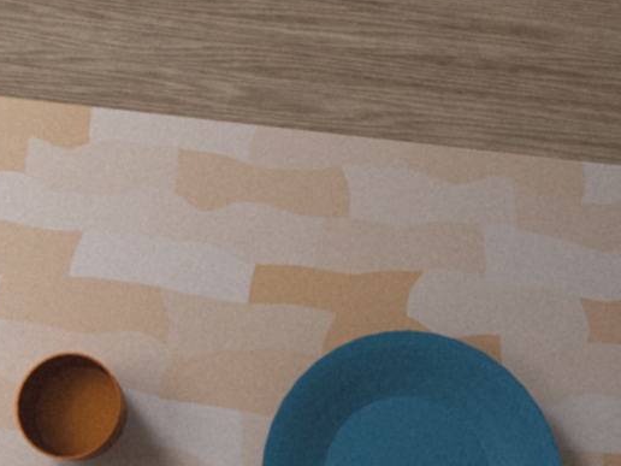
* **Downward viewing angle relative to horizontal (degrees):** 75
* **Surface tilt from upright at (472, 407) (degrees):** 69
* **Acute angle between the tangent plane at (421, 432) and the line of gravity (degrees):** 90
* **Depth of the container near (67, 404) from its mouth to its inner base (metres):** 0.059
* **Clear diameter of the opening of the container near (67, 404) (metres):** 0.067
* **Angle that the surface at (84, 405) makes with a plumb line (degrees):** 90
